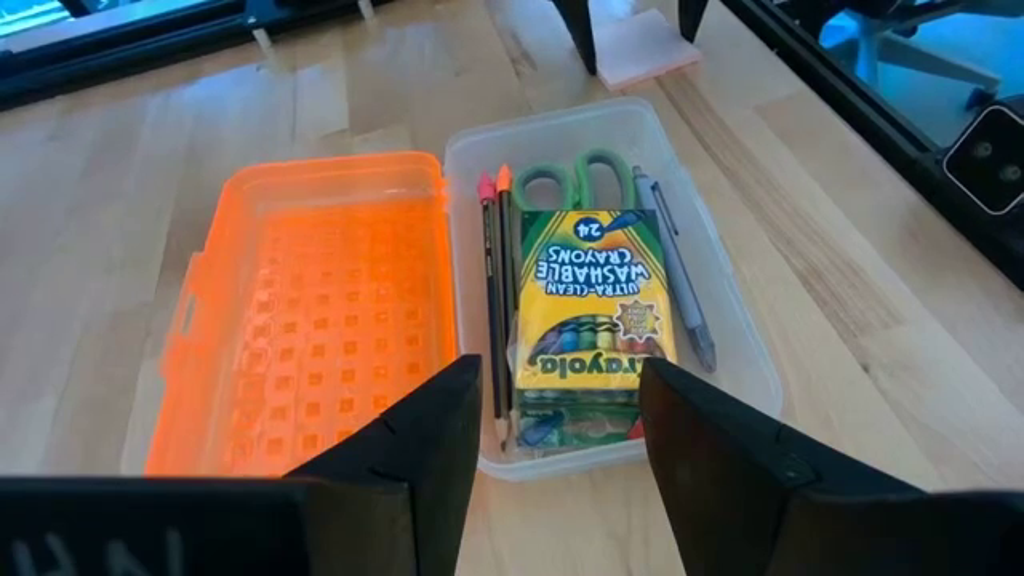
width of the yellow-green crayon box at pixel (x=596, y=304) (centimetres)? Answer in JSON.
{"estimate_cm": 6.9}
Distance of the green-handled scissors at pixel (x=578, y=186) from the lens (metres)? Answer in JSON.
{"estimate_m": 0.326}
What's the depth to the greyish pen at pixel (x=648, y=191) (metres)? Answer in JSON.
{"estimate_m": 0.312}
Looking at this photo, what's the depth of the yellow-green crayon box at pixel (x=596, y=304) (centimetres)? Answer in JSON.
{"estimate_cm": 24.1}
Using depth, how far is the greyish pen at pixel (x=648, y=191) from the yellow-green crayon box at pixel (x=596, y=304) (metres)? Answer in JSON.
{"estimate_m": 0.106}
